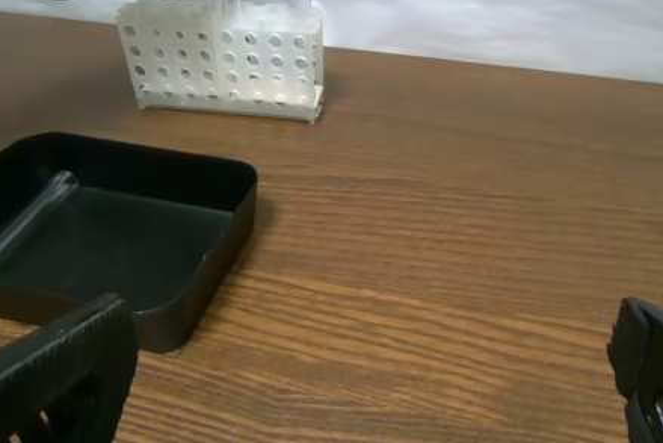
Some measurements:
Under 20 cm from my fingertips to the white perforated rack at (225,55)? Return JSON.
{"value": false}
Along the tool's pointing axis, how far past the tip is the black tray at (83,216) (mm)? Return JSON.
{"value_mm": 194}
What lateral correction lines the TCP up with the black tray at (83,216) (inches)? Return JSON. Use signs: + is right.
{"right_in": -8.7}
